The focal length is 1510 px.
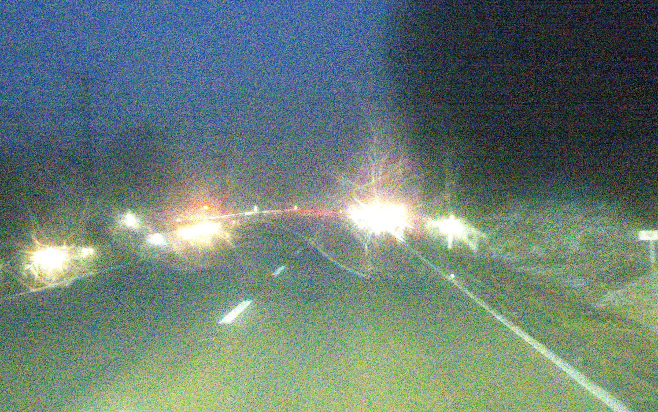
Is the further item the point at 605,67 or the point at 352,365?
the point at 605,67

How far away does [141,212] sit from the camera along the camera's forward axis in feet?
139

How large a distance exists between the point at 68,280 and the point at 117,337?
434 inches

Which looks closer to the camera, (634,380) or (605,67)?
(634,380)

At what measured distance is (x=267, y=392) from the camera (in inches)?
461

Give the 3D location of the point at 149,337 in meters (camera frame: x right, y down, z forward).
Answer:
(-1.97, 1.43, 16.62)

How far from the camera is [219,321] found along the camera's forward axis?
18.2 meters

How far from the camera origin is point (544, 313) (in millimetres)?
19010

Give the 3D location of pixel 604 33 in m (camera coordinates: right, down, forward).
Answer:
(7.12, -4.43, 38.94)

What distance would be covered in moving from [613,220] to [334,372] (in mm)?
22604

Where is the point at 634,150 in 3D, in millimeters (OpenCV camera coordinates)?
(7132, -1280, 35072)

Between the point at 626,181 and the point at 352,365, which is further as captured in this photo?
the point at 626,181

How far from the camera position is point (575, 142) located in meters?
43.4

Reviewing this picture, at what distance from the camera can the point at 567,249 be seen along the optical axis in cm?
3472

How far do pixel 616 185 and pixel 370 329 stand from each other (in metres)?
20.8

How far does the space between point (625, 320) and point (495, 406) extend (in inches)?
222

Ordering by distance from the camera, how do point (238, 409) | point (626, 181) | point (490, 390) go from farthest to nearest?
point (626, 181)
point (490, 390)
point (238, 409)

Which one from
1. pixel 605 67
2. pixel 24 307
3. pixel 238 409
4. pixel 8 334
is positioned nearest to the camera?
pixel 238 409

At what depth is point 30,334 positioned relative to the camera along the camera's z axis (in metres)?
16.7

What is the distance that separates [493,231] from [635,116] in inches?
286

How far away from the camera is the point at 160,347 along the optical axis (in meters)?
14.9

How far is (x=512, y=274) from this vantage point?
27544 mm

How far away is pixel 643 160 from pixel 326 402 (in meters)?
23.5
